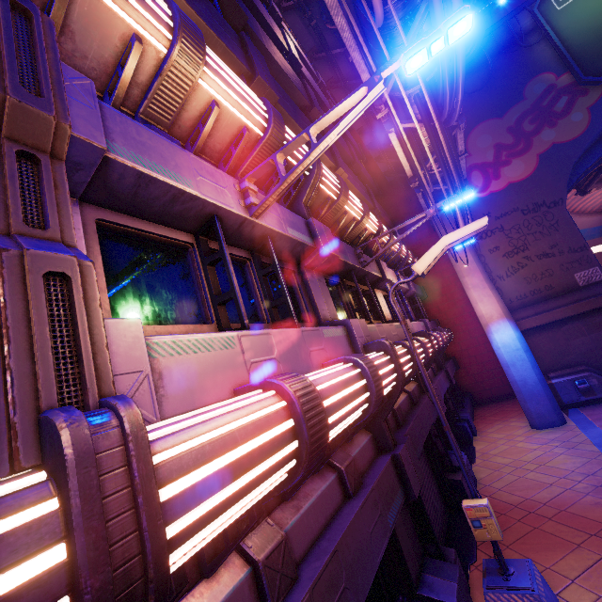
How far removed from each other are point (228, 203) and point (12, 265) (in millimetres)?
2834

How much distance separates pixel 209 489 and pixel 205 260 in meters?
2.83

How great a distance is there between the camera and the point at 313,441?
2447 mm

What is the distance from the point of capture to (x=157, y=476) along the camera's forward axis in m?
1.45

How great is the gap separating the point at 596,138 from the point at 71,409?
23.0 m

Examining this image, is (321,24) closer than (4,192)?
No

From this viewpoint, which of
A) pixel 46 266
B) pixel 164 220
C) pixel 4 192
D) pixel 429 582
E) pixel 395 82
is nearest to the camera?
pixel 46 266

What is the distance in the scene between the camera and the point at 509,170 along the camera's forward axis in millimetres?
15852

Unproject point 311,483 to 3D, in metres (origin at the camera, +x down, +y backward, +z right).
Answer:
(2.29, -3.77, 0.14)

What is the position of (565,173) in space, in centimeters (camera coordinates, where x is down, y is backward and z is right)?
(-622, -1469, 1292)

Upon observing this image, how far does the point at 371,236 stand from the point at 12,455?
10.9 metres

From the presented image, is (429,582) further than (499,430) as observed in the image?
No

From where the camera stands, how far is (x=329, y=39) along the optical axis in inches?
409

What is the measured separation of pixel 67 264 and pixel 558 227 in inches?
763

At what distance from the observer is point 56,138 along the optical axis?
1.95 meters

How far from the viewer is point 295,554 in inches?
118

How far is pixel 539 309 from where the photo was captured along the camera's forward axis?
48.2 feet

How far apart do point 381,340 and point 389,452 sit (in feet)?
6.42

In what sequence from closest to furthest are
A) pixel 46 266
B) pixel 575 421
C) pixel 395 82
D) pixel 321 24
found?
pixel 46 266, pixel 395 82, pixel 321 24, pixel 575 421

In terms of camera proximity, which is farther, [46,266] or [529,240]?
[529,240]

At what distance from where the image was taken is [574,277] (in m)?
14.3

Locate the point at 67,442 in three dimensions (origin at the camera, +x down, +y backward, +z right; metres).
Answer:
(0.55, -1.17, -0.91)

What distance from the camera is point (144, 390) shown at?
6.46 ft
